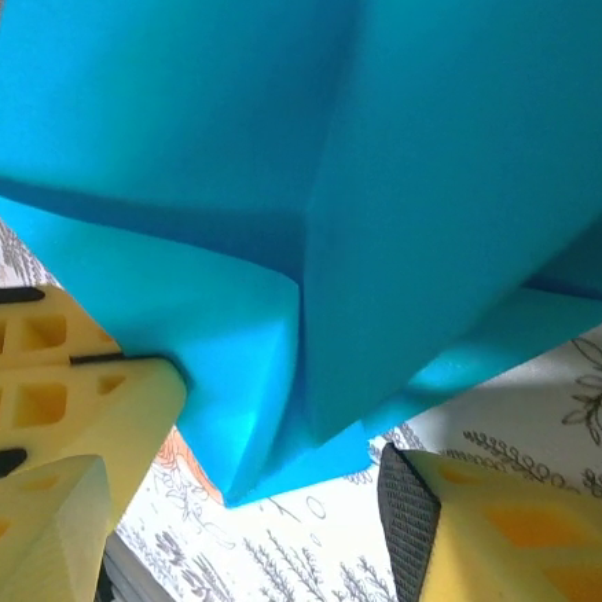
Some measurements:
Operator: Would you say the folded paper at pixel (320, 149) is left or right of the gripper?
Robot: Right.
Operator: The folded paper at pixel (320, 149) — how far ahead of the fingertips along the approach axis, in mm?
Robot: 12 mm.
Operator: What is the up/down distance the TCP must travel in the tool frame to align with the folded paper at pixel (320, 149), in mm?
Robot: 54 mm up.
